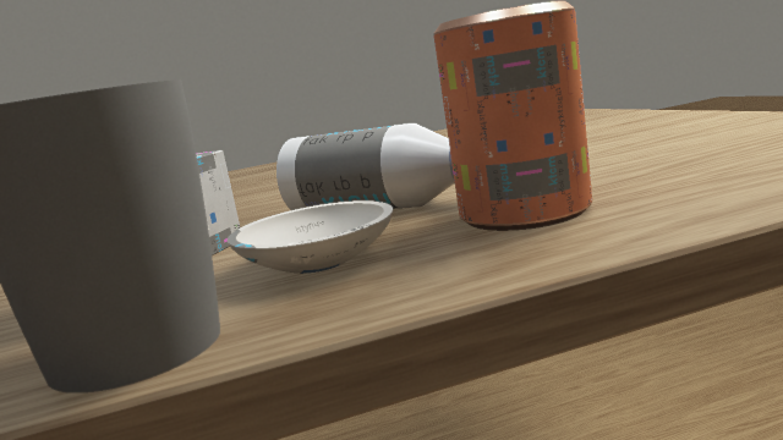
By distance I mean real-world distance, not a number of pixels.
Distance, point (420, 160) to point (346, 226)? 72 mm.
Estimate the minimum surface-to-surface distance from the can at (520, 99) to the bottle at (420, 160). 5 mm.
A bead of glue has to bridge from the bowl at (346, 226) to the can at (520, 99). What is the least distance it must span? 41 mm.
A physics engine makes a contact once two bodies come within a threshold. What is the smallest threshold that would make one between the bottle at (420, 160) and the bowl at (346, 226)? 44 mm.
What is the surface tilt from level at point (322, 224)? 43°.
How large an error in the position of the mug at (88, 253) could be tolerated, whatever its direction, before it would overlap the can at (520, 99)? 137 mm.
